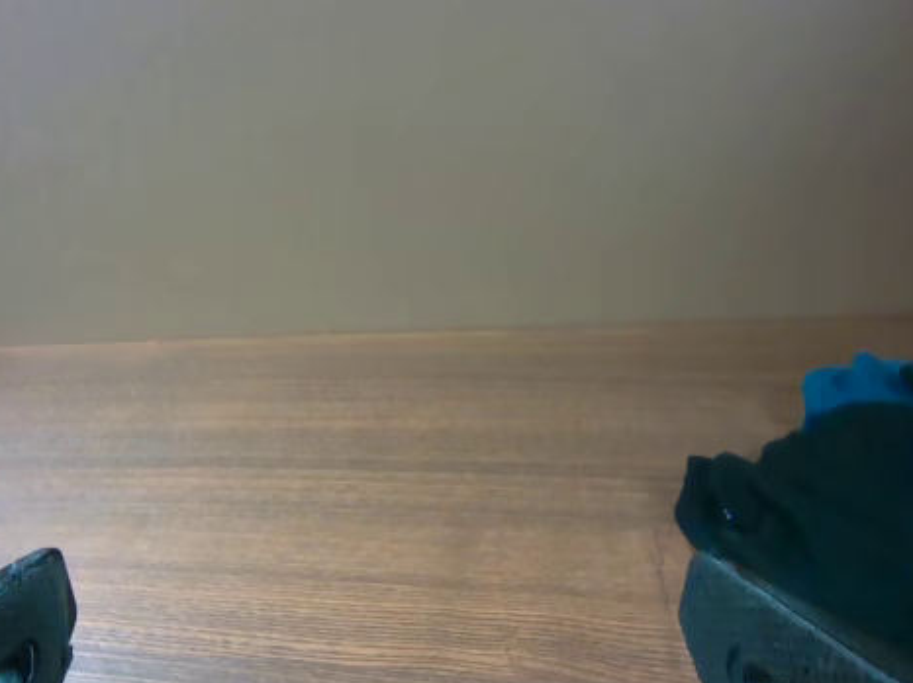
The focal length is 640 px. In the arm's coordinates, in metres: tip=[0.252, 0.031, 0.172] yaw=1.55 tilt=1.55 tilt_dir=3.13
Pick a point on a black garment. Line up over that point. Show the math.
Black garment: pixel (853, 517)
Spot straight below the gripper: below the picture
Offset right in the picture ~ 0.214 m
Offset up in the picture ~ 0.179 m
Picture right, in the arm's axes = (cos(yaw), sin(yaw)) = (cos(1.55), sin(1.55)) = (0.021, 1.000)
Picture up, in the arm's axes = (-sin(yaw), cos(yaw)) = (-1.000, 0.021)
Move = offset right * picture right + offset up * picture up = 0.214 * (0.021, 1.000) + 0.179 * (-1.000, 0.021) = (-0.175, 0.218) m
Goal = tip + move = (0.252, 0.031) + (-0.175, 0.218) = (0.077, 0.249) m
Length of the move = sqrt((-0.175)**2 + 0.218**2) = 0.280 m
Lined up to begin with (within 0.02 m)? 0.280 >= 0.02, so no
